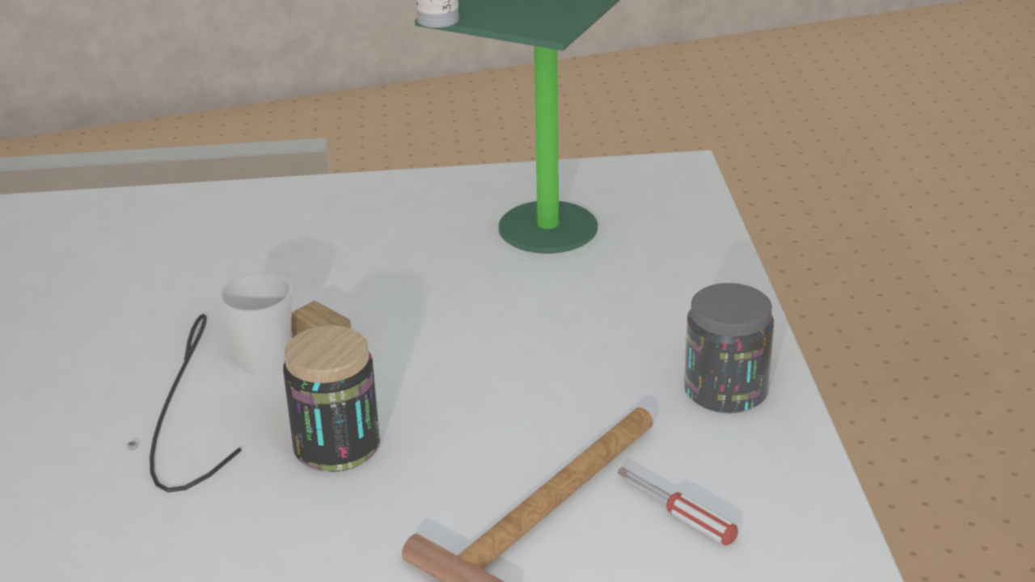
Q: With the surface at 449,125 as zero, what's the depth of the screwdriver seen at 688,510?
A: -2.29 metres
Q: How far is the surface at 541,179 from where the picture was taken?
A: 1.80 metres
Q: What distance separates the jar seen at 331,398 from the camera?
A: 1.41 metres
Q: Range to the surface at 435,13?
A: 1.58 metres
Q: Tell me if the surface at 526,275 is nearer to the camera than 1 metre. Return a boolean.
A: false
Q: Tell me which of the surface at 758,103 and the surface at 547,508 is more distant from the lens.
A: the surface at 758,103
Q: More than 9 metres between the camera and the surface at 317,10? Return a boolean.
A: false
